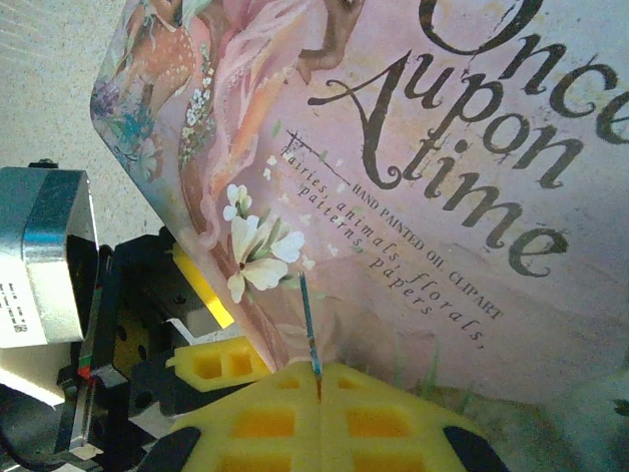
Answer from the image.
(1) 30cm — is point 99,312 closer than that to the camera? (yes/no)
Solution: Yes
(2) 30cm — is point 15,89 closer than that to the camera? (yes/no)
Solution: No
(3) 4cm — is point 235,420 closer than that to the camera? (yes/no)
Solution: No
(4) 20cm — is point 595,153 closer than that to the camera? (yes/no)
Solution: Yes
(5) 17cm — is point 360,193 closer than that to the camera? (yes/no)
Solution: Yes
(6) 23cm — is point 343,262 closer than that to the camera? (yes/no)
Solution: Yes
